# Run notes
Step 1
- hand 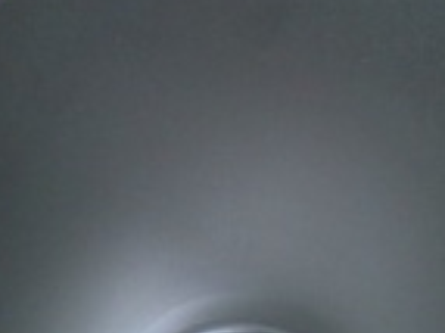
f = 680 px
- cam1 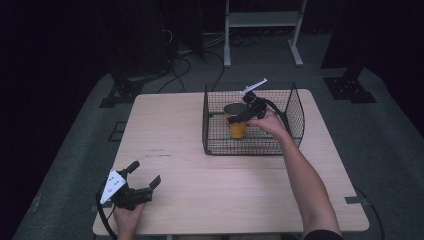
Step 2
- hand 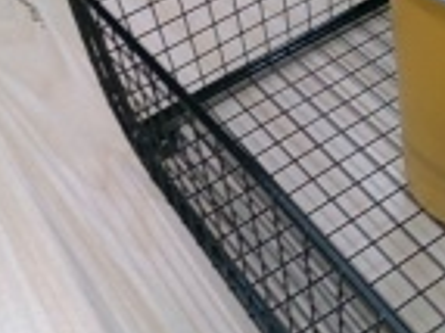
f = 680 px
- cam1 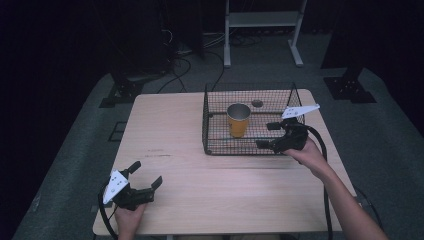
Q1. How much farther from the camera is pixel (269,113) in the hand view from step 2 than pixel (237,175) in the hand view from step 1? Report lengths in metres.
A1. 0.219 metres

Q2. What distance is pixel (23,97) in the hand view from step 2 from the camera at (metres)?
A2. roughly 0.360 metres

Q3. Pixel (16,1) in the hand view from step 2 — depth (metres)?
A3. roughly 0.419 metres

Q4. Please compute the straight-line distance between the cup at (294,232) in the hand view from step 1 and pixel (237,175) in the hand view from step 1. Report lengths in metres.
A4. roughly 0.014 metres

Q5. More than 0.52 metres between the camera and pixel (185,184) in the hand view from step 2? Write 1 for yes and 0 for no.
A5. 0

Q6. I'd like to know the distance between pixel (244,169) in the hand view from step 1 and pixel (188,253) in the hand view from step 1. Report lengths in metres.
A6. roughly 0.019 metres

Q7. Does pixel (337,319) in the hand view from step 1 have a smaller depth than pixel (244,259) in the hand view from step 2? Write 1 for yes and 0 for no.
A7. 1

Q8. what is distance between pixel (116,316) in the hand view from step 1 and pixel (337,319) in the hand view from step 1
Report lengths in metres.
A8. roughly 0.036 metres

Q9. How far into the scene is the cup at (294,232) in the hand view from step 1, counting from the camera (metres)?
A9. roughly 0.107 metres

